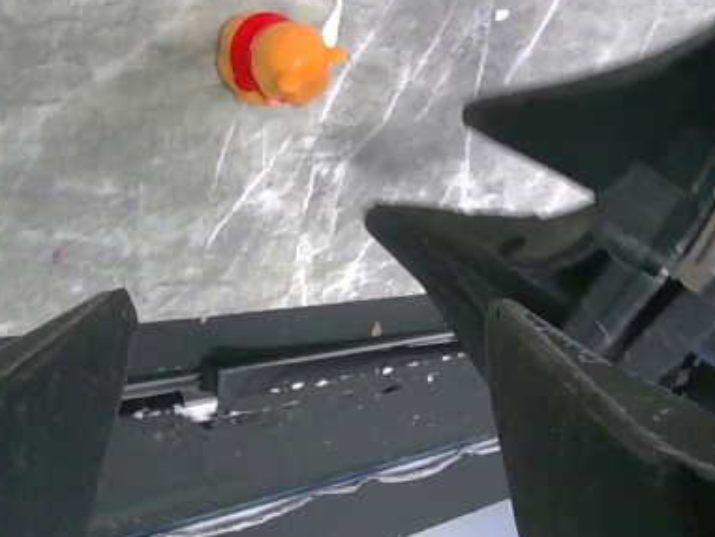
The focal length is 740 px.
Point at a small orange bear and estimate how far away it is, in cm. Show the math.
Pixel: (273, 57)
Opposite edges: (280, 103), (284, 15)
Span in the image = sqrt((284 - 280)**2 + (103 - 15)**2) = 88 px
Actual span ~ 2.8 cm
Distance = focal length * actual span / span in the image = 740 * 2.8 / 88 = 23.5 cm
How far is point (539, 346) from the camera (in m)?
0.11
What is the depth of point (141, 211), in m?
0.26
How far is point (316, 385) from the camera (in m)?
0.34
